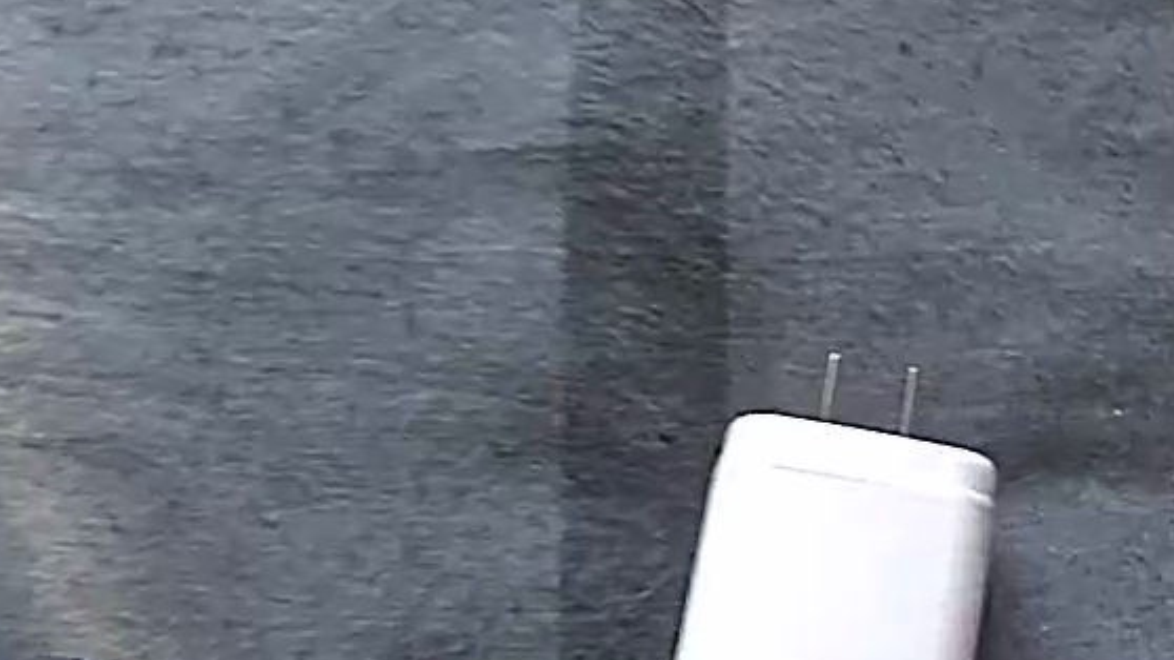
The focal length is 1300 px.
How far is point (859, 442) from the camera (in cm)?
18.7
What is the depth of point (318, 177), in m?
0.222
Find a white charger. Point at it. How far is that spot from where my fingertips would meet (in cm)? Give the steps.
Where the fingertips would meet: pixel (661, 654), depth ≈ 12.9 cm
White charger: pixel (827, 604), depth ≈ 17.8 cm
Ahead = object depth - fingertip depth = 17.8 - 12.9 = 4.9 cm
Right of the fingertips ≈ 2.4 cm
Down from the fingertips ≈ 0.7 cm
Straight-line distance = √(ahead² + right² + down²) = √(4.9² + 2.4² + 0.7²) = 5.5 cm
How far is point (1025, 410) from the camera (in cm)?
20.6
